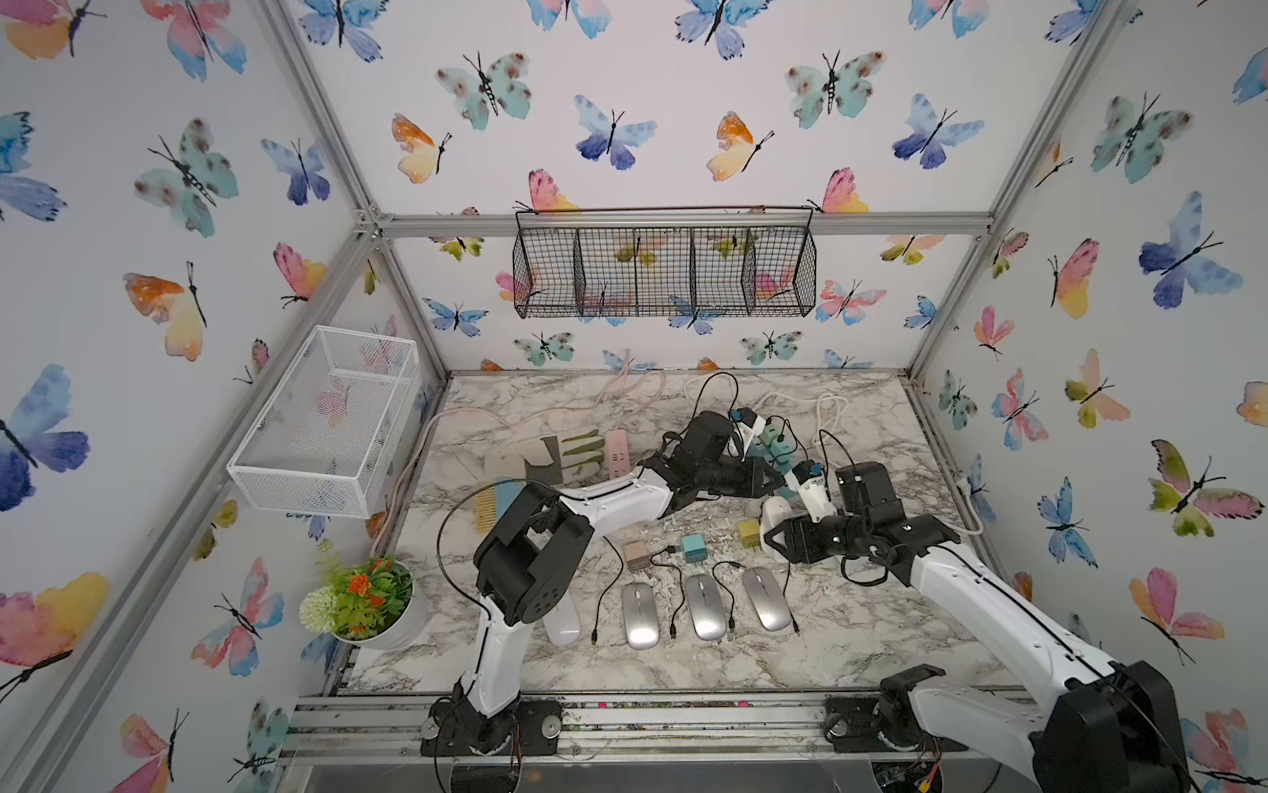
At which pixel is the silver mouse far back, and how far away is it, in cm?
(769, 604), 86.1 cm
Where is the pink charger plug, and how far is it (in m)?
(636, 552), 0.922 m
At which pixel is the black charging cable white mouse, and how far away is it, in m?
(621, 568), 0.917 m
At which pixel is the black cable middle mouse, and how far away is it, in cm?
(739, 564), 91.8 cm
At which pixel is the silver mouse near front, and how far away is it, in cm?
(638, 599), 86.1 cm
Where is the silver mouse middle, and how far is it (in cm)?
(703, 598), 85.8 cm
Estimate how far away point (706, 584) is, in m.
0.90
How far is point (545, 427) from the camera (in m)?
1.13
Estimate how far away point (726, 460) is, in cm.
79.5
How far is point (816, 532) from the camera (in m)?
0.74
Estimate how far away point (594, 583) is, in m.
0.90
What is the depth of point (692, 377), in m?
1.23
